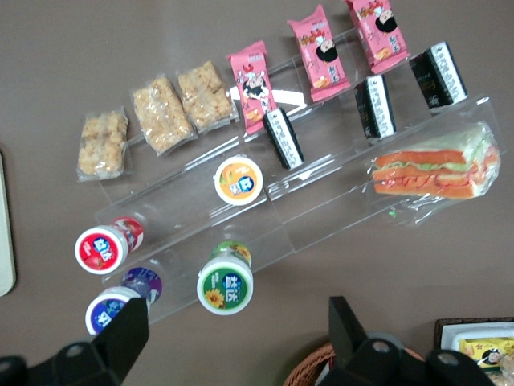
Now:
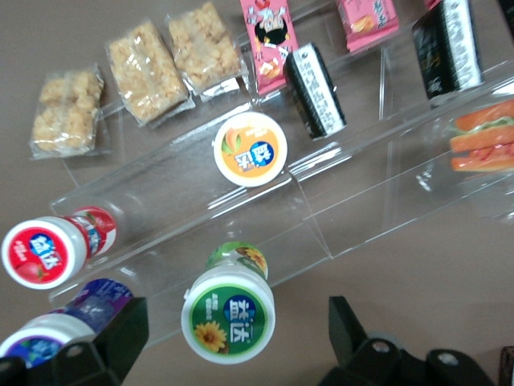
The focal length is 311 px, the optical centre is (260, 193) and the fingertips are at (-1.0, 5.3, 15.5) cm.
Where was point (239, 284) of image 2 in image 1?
[231, 266]
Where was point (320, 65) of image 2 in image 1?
[286, 122]
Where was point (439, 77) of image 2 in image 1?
[369, 127]
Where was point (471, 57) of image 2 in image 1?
[386, 116]
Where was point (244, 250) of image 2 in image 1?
[235, 247]
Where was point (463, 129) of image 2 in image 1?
[379, 165]
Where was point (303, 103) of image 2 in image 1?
[274, 146]
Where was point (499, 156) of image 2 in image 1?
[395, 185]
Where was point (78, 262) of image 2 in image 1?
[123, 256]
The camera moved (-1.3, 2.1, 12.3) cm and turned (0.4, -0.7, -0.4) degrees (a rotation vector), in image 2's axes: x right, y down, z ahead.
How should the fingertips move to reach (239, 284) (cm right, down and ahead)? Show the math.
Same point in image 1: (231, 266)
Lens distortion: small
Corrected for the turn = (231, 266) rotated by (-0.4, 0.7, 0.4) degrees = (234, 268)
Disparity in y = 268 - 284 = -16 px
Pixels from centre = 268 - 193 = 75 px
Depth = (focal length × move down - pixels from centre × move ahead) / disparity = (311 × 2.1 - 75 × 12.3) / (-16) = (653.1 - 922.5) / (-16) = -269.4 / (-16) = 16.8 cm
Right of the camera = (x - centre x) × depth / focal length = (239 - 260) × 16.8 / 311 = -1.1 cm
Down from the camera = (y - centre y) × depth / focal length = (284 - 193) × 16.8 / 311 = 4.9 cm
From the fingertips = (right, down, depth) - fingertips = (-1.1, 4.9, 16.8) - (-1.0, 5.3, 15.5) = (-0.1, -0.4, 1.3) cm
Between the fingers? maybe
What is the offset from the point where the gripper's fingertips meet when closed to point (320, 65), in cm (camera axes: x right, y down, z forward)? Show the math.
Same point in image 1: (286, 122)
Lens distortion: small
Corrected for the turn = (286, 122) rotated by (-0.4, 0.7, 0.4) degrees = (290, 124)
Disparity in y = 124 - 65 = 59 px
Pixels from centre = 124 - 193 = -69 px
Depth = (focal length × move down - pixels from centre × move ahead) / disparity = (311 × 2.1 - (-69) × 12.3) / 59 = (653.1 - (-848.7)) / 59 = 1501.8 / 59 = 25.5 cm
Right of the camera = (x - centre x) × depth / focal length = (320 - 260) × 25.5 / 311 = 4.9 cm
Down from the camera = (y - centre y) × depth / focal length = (65 - 193) × 25.5 / 311 = -10.5 cm
From the fingertips = (right, down, depth) - fingertips = (4.9, -10.5, 25.5) - (-1.0, 5.3, 15.5) = (5.9, -15.8, 10.0) cm
Between the fingers? no
